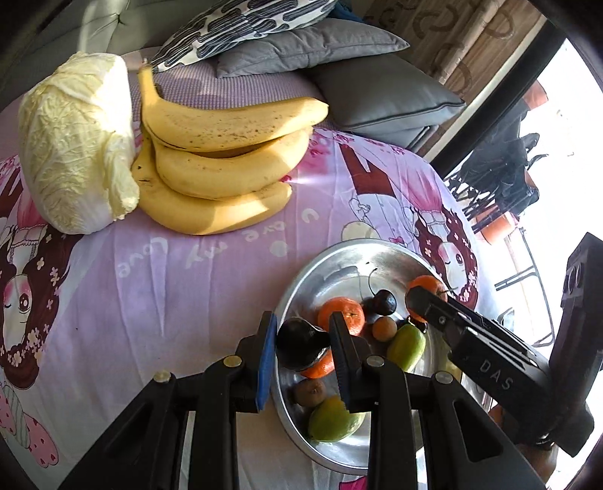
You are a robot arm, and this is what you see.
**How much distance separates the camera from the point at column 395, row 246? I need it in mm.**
The camera is 237 mm from the point at column 395, row 246.

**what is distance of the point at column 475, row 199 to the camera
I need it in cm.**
The depth is 89.6 cm.

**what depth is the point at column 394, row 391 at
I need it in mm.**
63 mm, roughly.

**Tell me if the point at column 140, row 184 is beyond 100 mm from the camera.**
Yep

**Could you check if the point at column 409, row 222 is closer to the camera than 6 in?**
Nope

